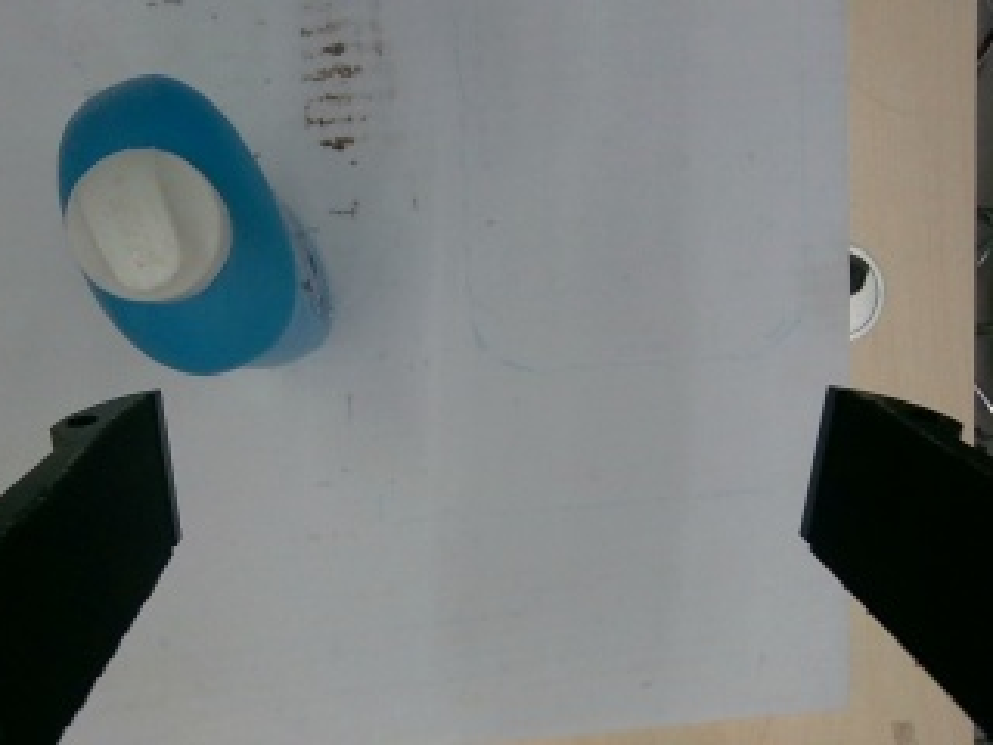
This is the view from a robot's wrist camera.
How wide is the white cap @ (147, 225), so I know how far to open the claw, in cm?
3.2 cm.
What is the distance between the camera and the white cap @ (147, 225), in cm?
13.5 cm.
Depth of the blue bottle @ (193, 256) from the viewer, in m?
0.141 m.
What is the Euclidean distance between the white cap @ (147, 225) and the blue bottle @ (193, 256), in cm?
1.1 cm.
